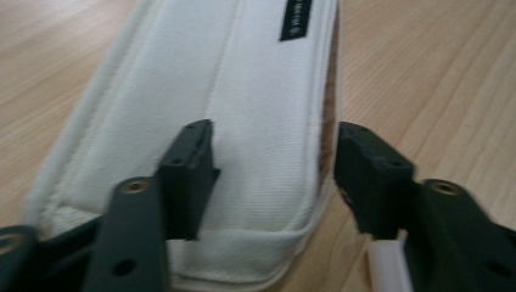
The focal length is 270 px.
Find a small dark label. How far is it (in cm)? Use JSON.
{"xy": [296, 18], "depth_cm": 15.5}
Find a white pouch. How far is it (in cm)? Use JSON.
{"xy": [200, 63], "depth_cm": 15.0}
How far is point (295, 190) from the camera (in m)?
0.099
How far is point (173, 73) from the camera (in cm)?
14.3
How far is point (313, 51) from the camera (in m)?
0.138
